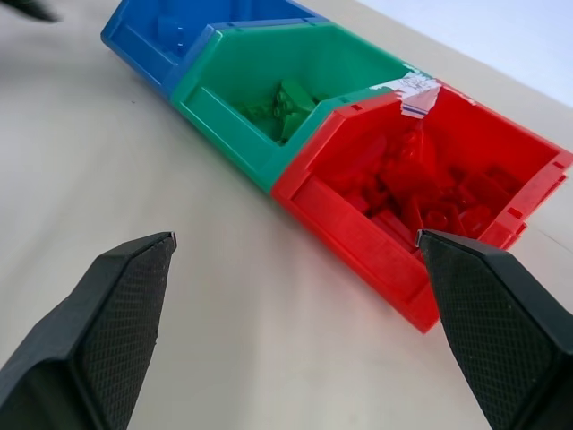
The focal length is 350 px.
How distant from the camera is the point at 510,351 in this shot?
0.211 feet

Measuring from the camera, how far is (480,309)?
0.239ft

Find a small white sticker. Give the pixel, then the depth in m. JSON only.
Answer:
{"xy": [414, 92], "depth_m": 0.267}

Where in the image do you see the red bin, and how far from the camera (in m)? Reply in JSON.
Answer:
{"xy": [358, 227], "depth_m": 0.210}

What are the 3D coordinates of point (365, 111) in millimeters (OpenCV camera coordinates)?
(54, -66, 227)

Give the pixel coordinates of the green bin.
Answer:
(235,100)

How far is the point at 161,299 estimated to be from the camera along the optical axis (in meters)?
0.090

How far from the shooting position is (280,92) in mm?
320

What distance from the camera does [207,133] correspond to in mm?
259

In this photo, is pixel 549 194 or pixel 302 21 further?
pixel 302 21

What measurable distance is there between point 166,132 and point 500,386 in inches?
11.11

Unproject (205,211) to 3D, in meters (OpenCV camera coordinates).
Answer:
(-0.051, -0.001, 0.240)

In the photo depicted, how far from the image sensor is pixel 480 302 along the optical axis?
7.3 cm

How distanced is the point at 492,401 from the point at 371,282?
136 millimetres

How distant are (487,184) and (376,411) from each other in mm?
184

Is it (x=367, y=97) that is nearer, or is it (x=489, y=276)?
(x=489, y=276)

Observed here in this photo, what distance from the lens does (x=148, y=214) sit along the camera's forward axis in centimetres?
23.0

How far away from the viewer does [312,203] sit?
222mm

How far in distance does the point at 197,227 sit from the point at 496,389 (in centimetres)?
19.0

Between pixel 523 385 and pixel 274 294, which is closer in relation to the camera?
pixel 523 385
